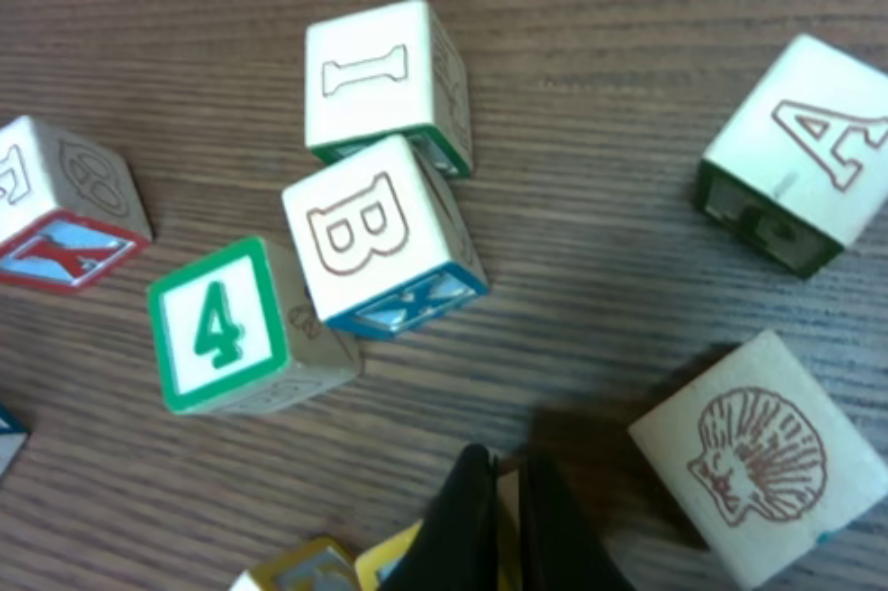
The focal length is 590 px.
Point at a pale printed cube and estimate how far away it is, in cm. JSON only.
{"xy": [49, 218], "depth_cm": 13.9}
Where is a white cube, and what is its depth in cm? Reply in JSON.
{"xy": [389, 260], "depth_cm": 11.3}
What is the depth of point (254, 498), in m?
0.14
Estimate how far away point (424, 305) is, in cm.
12.9
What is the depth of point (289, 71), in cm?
16.9
